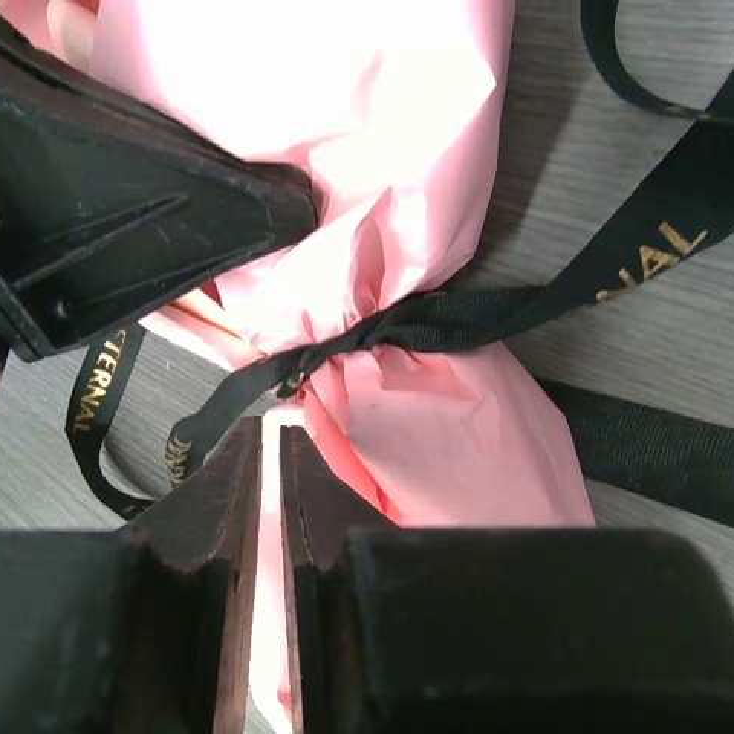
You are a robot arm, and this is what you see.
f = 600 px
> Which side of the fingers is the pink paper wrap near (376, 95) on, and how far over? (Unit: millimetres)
My estimate is 24 millimetres right.
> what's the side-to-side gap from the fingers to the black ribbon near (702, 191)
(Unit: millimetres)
I'd say 106 millimetres right.
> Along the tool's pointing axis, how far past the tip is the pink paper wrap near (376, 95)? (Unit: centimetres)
I'd say 5.0 centimetres.
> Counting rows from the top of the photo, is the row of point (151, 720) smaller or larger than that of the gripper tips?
The row number is larger for point (151, 720).
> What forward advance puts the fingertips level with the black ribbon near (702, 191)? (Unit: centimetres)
That'd be 4.4 centimetres.
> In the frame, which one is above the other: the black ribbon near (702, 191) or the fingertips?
The black ribbon near (702, 191) appears above the fingertips in the frame.
